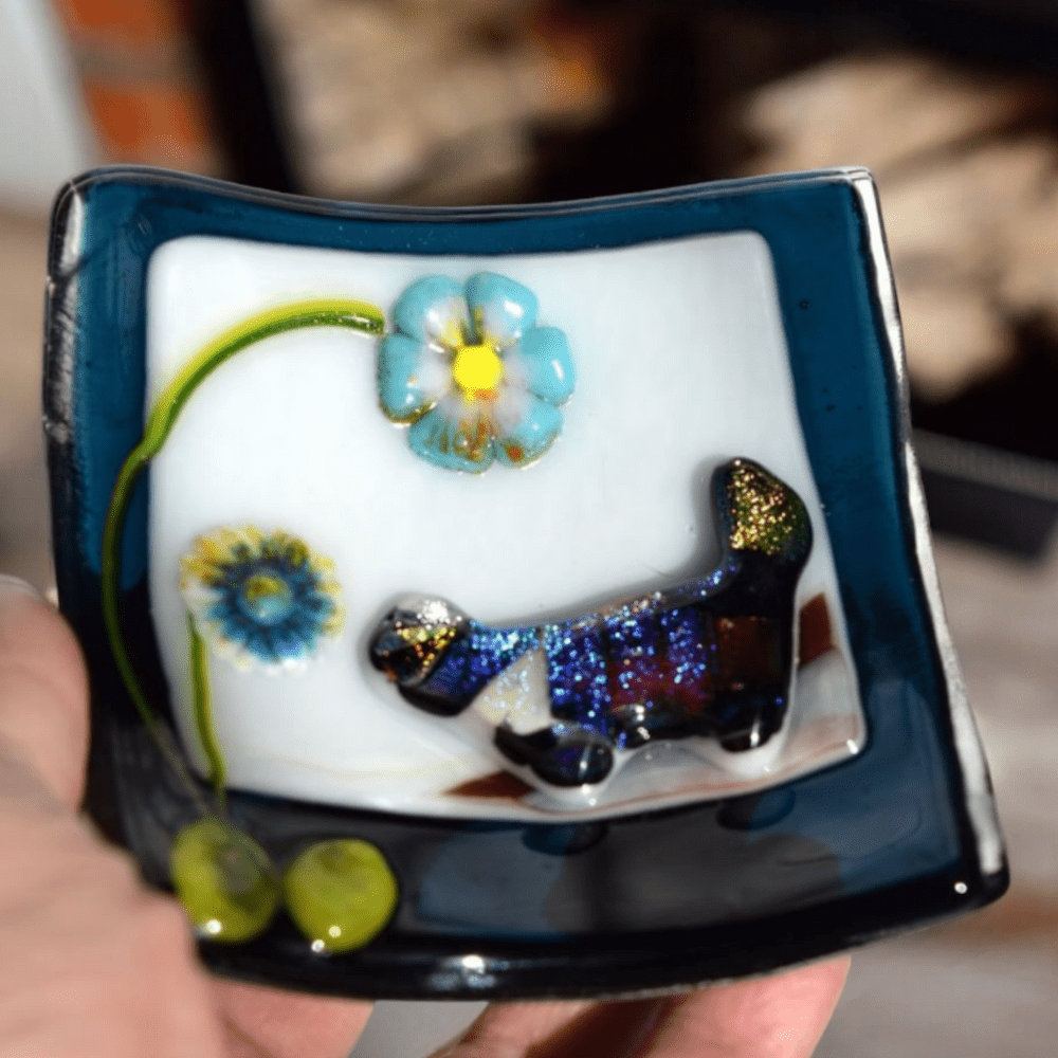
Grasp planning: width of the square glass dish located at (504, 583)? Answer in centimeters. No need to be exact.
approx. 10 centimeters
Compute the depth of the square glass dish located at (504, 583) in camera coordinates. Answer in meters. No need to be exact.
approx. 0.20 meters
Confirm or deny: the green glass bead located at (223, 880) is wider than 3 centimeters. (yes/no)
no
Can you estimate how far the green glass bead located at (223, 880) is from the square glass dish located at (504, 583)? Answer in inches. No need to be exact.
approx. 2 inches
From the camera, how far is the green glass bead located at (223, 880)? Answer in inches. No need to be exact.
approx. 7 inches
